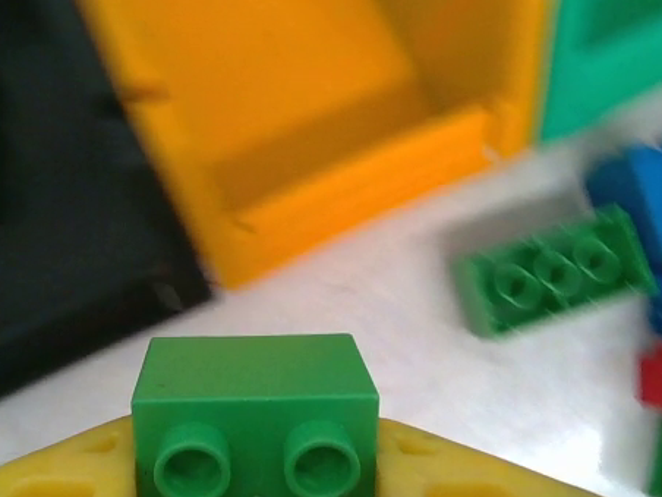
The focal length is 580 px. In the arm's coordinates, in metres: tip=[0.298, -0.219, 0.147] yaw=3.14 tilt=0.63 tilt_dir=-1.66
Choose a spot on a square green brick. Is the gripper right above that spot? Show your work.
Square green brick: pixel (252, 444)
Spot straight below the gripper: (258, 451)
Gap right in the picture ≈ -0.002 m
Gap up in the picture ≈ 0.004 m
Picture right, in the arm's axes = (cos(yaw), sin(yaw)) = (cos(3.14), sin(3.14)) = (-1.000, 0.002)
Picture up, in the arm's axes = (-sin(yaw), cos(yaw)) = (-0.002, -1.000)
Move = gap right × picture right + gap up × picture up = -0.002 × (-1.000, 0.002) + 0.004 × (-0.002, -1.000) = (0.002, -0.004) m
Goal = tip + move = (0.298, -0.219) + (0.002, -0.004) = (0.300, -0.223) m
Distance to move = √(0.002² + (-0.004)²) = 0.004 m
Lined up (within 0.02 m)? 0.004 < 0.02, so yes
